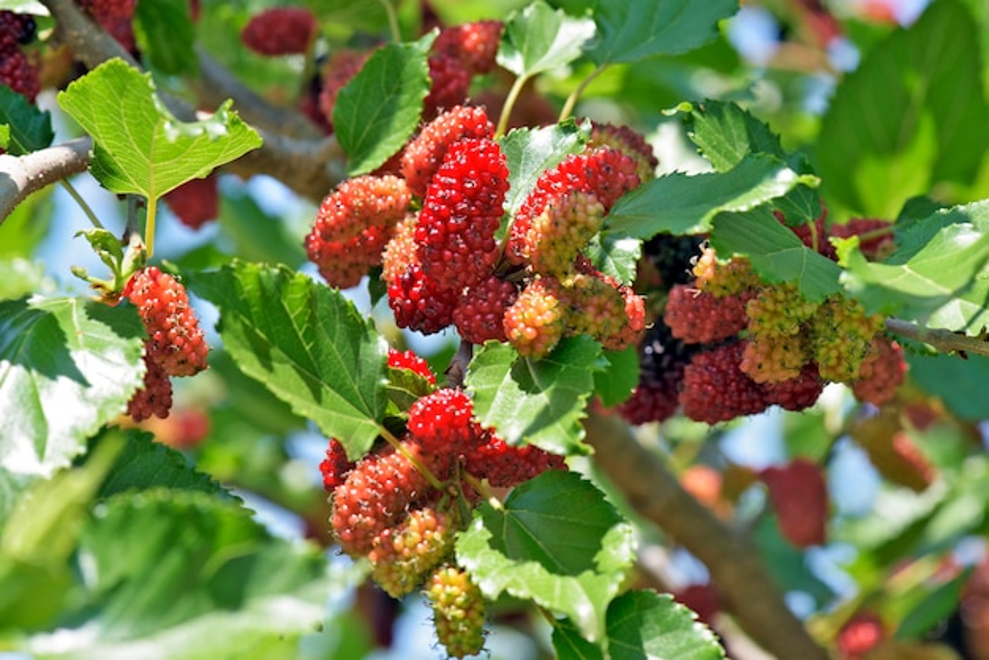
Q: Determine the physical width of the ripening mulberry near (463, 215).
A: around 1.2 centimeters
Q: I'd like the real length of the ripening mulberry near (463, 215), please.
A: around 2.4 centimeters
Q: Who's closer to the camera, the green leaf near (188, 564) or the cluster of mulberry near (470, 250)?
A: the green leaf
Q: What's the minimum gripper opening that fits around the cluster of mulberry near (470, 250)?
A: around 4.7 centimeters
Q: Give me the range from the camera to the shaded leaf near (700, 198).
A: around 29.7 centimeters
